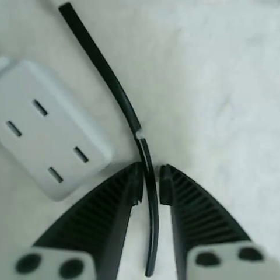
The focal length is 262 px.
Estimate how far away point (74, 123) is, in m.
0.121
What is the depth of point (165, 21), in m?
0.121
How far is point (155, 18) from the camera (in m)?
0.120
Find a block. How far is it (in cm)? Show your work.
Position in the image: (41, 131)
Edges: (6, 148), (70, 93)
Size in pixels = √((70 − 6)² + (148 − 93)²) = 84 px
Real size ≈ 3.9 cm
Depth = focal length × real size ÷ size in pixels = 262 × 3.9 ÷ 84 = 12.2 cm
